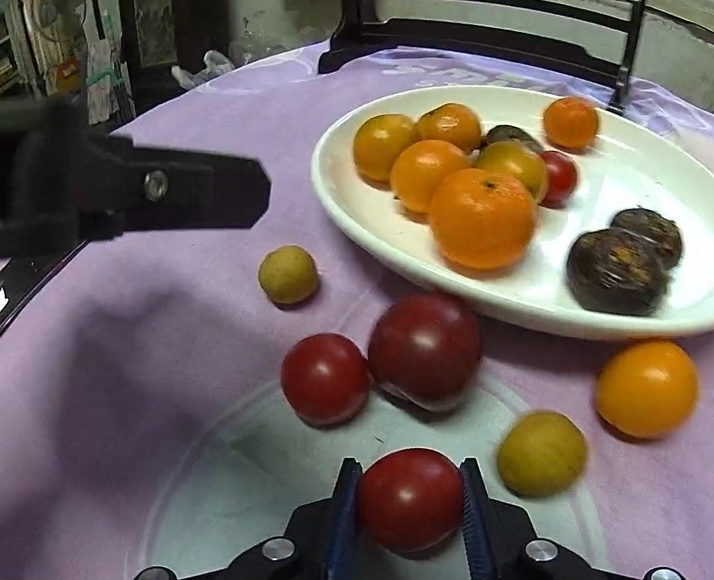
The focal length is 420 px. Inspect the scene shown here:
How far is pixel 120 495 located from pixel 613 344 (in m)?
0.206

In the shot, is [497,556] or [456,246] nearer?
[497,556]

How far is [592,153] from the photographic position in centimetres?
26.4

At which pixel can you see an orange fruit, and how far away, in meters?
[648, 389], 0.109 meters

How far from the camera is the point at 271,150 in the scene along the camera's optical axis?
11.87 inches

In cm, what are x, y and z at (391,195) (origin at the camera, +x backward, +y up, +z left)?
(-22.7, 5.2, -1.8)

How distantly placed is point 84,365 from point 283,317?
0.350 feet

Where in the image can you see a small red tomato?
(410,500)

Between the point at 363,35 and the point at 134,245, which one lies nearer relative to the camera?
the point at 134,245

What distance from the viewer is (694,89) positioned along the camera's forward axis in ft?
2.216

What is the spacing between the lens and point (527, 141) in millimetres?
231

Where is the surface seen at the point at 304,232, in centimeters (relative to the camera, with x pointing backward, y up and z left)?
(-22.1, 3.1, 2.8)

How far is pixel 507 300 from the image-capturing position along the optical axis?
0.125m

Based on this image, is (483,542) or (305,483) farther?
(305,483)

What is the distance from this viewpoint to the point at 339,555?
73mm

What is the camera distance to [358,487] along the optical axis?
104 mm

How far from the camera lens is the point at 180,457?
0.447ft

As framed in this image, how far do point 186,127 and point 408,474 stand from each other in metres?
0.387

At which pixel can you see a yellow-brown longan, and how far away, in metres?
(542, 453), 0.104 metres

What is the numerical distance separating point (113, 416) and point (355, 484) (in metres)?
0.116
